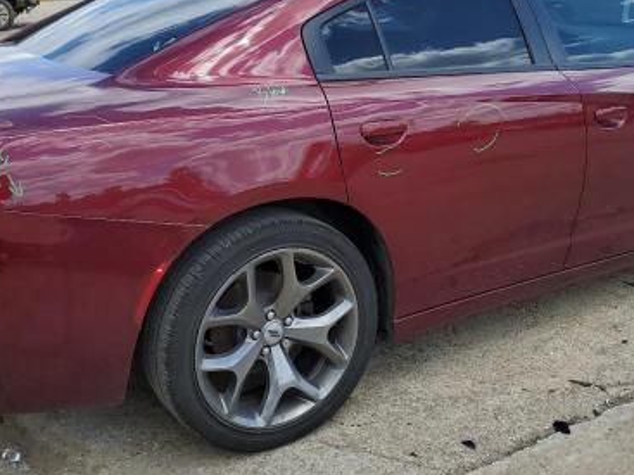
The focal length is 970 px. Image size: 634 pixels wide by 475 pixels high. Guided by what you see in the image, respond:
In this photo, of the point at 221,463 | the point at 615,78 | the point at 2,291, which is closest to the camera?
the point at 2,291

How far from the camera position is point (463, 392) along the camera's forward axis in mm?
3288

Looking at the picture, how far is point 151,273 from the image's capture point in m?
2.58

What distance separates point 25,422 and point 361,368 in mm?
1101

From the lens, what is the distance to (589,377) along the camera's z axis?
336cm

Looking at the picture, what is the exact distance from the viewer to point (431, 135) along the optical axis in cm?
300

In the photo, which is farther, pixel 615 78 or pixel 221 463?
pixel 615 78

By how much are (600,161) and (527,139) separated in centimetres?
38

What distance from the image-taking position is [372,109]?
2916 mm

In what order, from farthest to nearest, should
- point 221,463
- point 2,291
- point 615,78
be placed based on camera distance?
1. point 615,78
2. point 221,463
3. point 2,291

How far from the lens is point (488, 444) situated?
9.71ft

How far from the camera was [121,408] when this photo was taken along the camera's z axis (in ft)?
10.7

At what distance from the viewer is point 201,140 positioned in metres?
2.63

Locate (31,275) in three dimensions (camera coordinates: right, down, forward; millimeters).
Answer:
(-717, 94, 2465)

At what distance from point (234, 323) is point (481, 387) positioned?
99 cm

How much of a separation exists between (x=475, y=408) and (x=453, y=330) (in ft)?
2.09

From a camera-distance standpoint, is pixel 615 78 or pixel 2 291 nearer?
pixel 2 291

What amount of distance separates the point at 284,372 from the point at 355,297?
31 cm

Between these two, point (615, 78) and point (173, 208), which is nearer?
point (173, 208)

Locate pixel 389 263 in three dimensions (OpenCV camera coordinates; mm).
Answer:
(229, 81, 3049)

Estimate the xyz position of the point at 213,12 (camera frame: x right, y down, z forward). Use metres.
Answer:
(-0.33, -0.71, 3.02)

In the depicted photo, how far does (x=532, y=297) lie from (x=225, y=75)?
1.45 metres

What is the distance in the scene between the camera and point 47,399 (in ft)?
8.68
